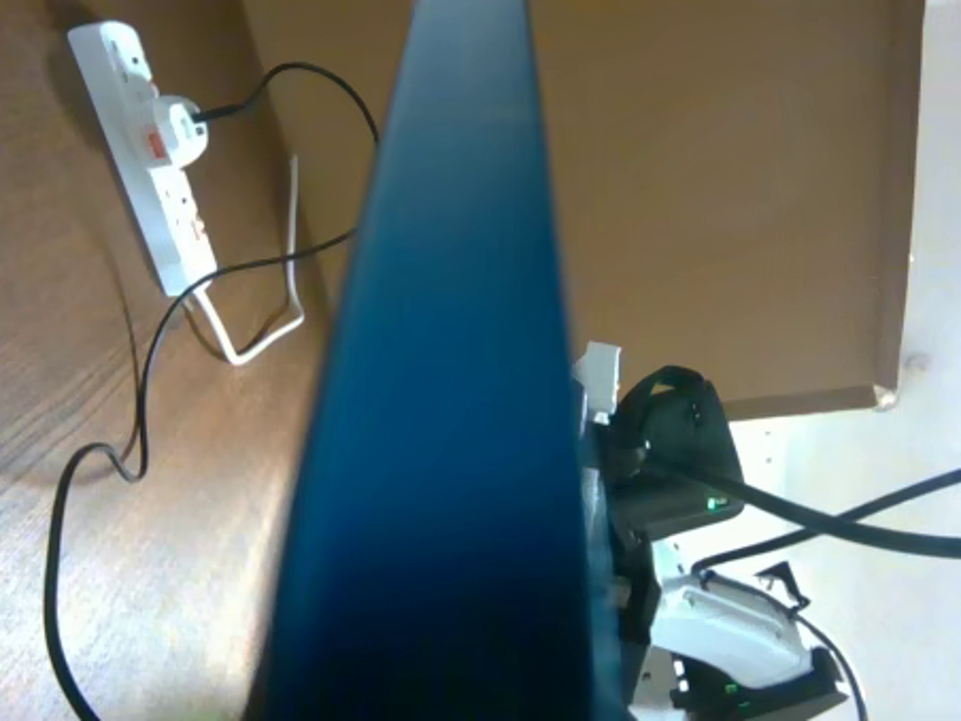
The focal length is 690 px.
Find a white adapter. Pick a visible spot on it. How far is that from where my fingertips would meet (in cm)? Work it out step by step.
Where the fingertips would meet: pixel (476, 583), depth: about 9.5 cm
White adapter: pixel (154, 135), depth: about 48.9 cm
Ahead = object depth - fingertip depth = 48.9 - 9.5 = 39.4 cm
Right of the fingertips: about -23.4 cm
Down from the fingertips: about -17.9 cm
Straight-line distance = sqrt(ahead^2 + right^2 + down^2) = sqrt(39.4^2 + (-23.4)^2 + (-17.9)^2) = 49.2 cm
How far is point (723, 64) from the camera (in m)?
0.824
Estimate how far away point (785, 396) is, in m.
1.023
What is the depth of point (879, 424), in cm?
287.7
